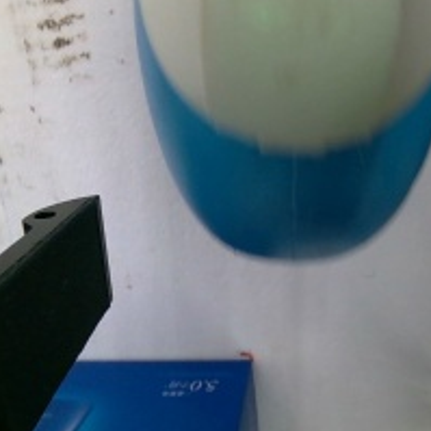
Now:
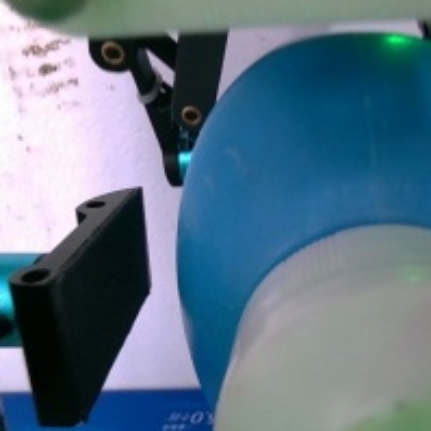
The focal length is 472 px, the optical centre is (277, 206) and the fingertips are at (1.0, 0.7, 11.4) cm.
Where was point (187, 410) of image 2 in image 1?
[186, 378]
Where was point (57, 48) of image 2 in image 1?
[71, 23]
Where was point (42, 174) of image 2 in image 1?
[52, 145]
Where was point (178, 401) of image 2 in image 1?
[177, 371]
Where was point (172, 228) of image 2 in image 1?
[175, 200]
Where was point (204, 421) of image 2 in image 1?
[203, 388]
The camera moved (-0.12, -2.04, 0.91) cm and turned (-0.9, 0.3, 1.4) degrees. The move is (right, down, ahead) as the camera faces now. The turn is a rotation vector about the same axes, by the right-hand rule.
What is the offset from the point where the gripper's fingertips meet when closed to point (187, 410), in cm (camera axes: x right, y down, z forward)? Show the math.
Same point in image 1: (186, 378)
Lens distortion: small
Without the rotation = (186, 378) rotated by (0.9, -0.3, -1.4) degrees = (188, 372)
Shift in y = 372 - 410 = -38 px
Pixels from centre = 372 - 206 = 166 px
Depth = (focal length * move down - pixels from centre * move ahead) / shift = (472 * (-2.04) - 166 * 0.91) / (-38) = (-962.88 - 151.06) / (-38) = -1113.94 / (-38) = 29.3 cm
Right of the camera = (x - centre x) * depth / focal length = (187 - 277) * 29.3 / 472 = -5.6 cm
Down from the camera = (y - centre y) * depth / focal length = (410 - 206) * 29.3 / 472 = 12.7 cm
From the fingertips = (right, down, depth) - fingertips = (-5.6, 12.7, 29.3) - (1.0, 0.7, 11.4) = (-6.6, 12.0, 17.9) cm
Would the fingertips close on that exact spot? no
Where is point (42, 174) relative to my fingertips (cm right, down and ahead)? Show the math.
Same point in image 1: (52, 145)
Lens distortion: small
Without the rotation = (52, 145) rotated by (0.9, -0.3, -1.4) degrees = (47, 143)
Shift in y = 143 - 174 = -31 px
Pixels from centre = 143 - 206 = -63 px
Depth = (focal length * move down - pixels from centre * move ahead) / shift = (472 * (-2.04) - (-63) * 0.91) / (-31) = (-962.88 - (-57.33)) / (-31) = -905.55 / (-31) = 29.2 cm
Right of the camera ≈ -14.7 cm
Down from the camera ≈ -2.0 cm
From the fingertips = (right, down, depth) - fingertips = (-14.7, -2.0, 29.2) - (1.0, 0.7, 11.4) = (-15.7, -2.7, 17.8) cm
Would the fingertips close on that exact spot? no
